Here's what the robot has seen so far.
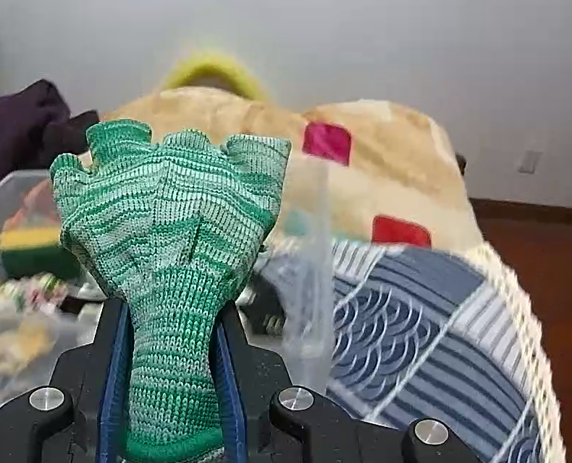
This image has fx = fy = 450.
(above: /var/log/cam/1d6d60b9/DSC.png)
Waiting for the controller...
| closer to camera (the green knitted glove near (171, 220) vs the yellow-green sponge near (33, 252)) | The green knitted glove |
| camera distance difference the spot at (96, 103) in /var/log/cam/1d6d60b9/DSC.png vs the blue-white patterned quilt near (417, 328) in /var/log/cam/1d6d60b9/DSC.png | 1292 mm |
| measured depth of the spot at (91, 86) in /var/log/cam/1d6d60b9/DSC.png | 1524 mm |
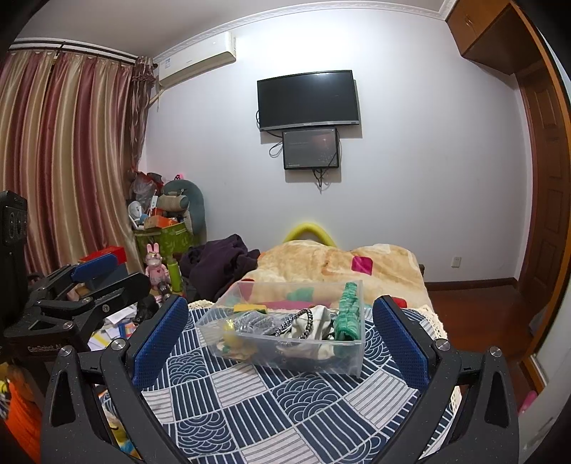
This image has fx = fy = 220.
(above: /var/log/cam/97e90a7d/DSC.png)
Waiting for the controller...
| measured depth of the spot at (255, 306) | 419 mm |
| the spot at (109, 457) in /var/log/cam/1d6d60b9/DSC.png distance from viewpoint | 64 mm |
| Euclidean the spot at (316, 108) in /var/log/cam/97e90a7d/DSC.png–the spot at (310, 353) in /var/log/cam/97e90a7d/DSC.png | 1541 mm |
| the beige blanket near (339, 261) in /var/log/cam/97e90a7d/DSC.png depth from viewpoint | 844 mm |
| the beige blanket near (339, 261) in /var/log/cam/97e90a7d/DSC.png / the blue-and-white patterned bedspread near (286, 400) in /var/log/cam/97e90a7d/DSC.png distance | 659 mm |
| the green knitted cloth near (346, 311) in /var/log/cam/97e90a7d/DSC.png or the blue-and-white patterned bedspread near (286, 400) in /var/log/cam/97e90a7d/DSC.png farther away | The green knitted cloth |
